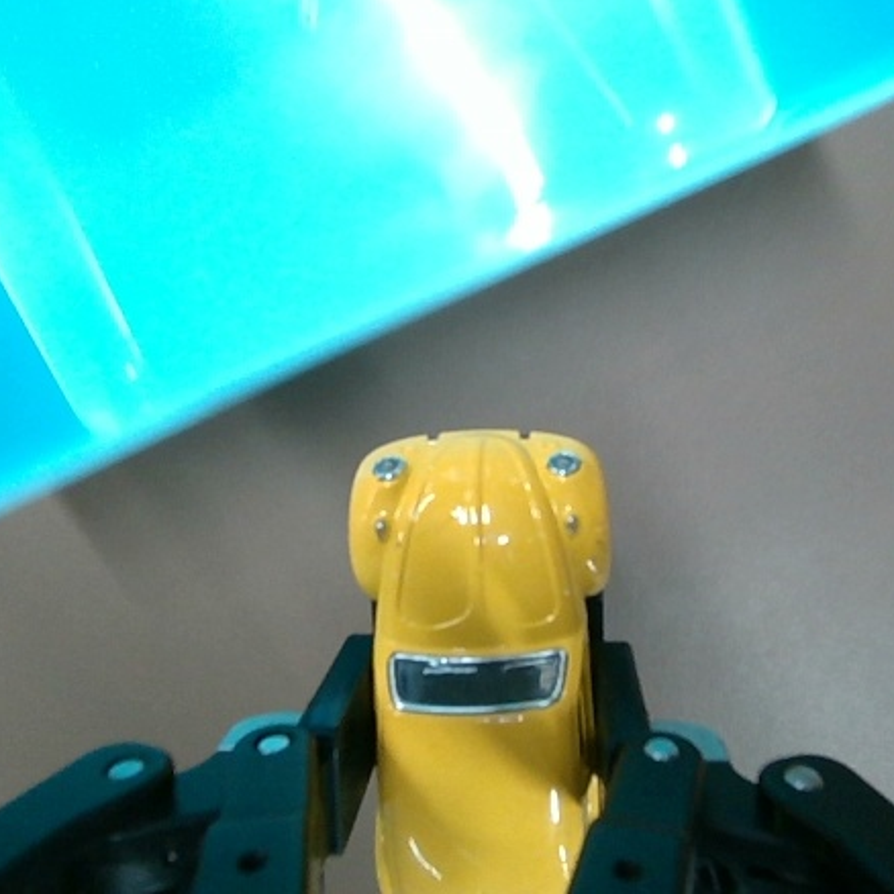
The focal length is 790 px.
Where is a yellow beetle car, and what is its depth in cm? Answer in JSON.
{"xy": [476, 674], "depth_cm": 13.2}
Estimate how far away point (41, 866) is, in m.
0.09
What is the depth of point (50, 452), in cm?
28.4
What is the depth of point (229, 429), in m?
0.32
